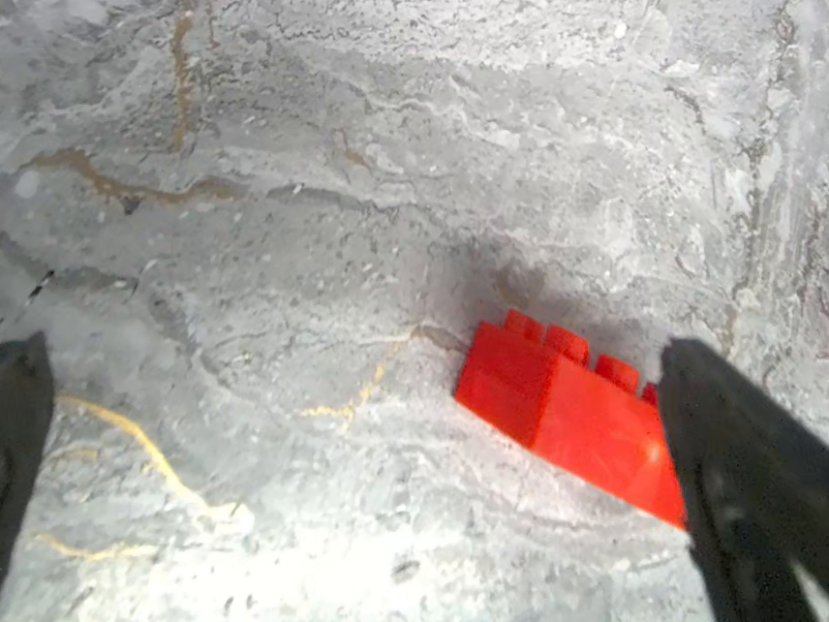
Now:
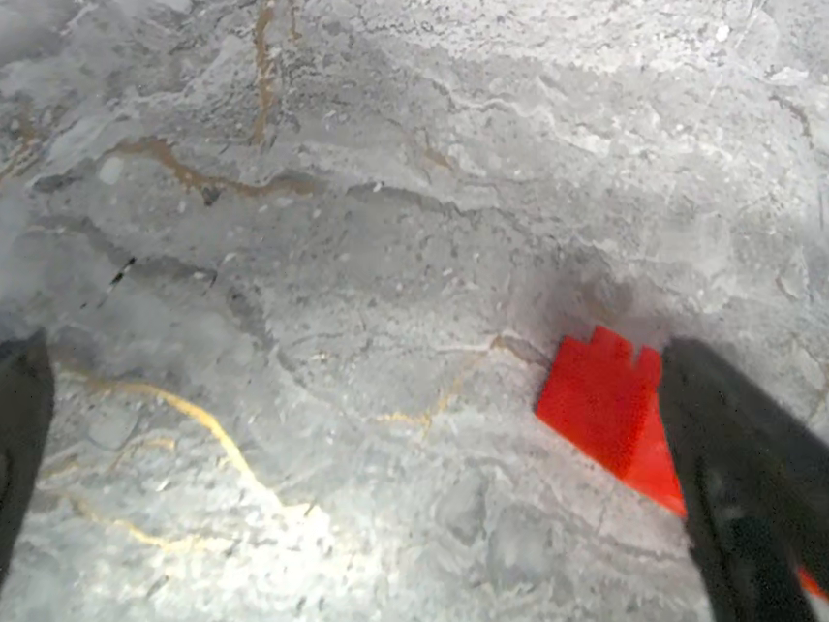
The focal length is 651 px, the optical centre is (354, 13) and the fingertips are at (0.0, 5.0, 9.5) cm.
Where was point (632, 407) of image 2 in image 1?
[542, 385]
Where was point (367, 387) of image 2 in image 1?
[291, 383]
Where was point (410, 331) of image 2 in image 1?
[332, 327]
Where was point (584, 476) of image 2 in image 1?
[502, 455]
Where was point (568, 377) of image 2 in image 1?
[484, 361]
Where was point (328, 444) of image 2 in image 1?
[253, 442]
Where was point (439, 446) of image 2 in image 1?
[362, 436]
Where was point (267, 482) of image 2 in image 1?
[192, 484]
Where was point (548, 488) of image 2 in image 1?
[469, 469]
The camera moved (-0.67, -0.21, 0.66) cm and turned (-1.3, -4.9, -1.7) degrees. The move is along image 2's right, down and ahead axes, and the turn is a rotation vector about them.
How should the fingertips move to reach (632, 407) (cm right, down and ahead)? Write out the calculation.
Same point in image 1: (542, 385)
Lens distortion: small
Corrected for the turn = (542, 385) rotated by (1.3, 4.9, 1.7) degrees = (590, 382)
Shift in x = 590 - 632 = -42 px
Pixels from centre = 590 - 354 = 236 px
Depth = (focal length * move right - pixels from centre * move ahead) / shift = (651 * (-0.67) - 236 * 0.66) / (-42) = (-436.17 - 155.76) / (-42) = -591.93 / (-42) = 14.1 cm
Right of the camera: about 6.0 cm
Down from the camera: about 8.0 cm
Offset = (right, down, depth) - fingertips = (6.0, 8.0, 14.1) - (0.0, 5.0, 9.5) = (6.0, 3.0, 4.6) cm
Is that point where the fingertips would close? no
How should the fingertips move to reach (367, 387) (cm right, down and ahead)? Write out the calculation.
Same point in image 1: (291, 383)
Lens distortion: small
Corrected for the turn = (291, 383) rotated by (1.3, 4.9, 1.7) degrees = (337, 361)
Shift in x = 337 - 367 = -30 px
Pixels from centre = 337 - 354 = -17 px
Depth = (focal length * move right - pixels from centre * move ahead) / shift = (651 * (-0.67) - (-17) * 0.66) / (-30) = (-436.17 - (-11.22)) / (-30) = -424.95 / (-30) = 14.2 cm
Right of the camera: about 0.3 cm
Down from the camera: about 7.6 cm
Offset = (right, down, depth) - fingertips = (0.3, 7.6, 14.2) - (0.0, 5.0, 9.5) = (0.3, 2.6, 4.7) cm
Is that point where the fingertips would close? no
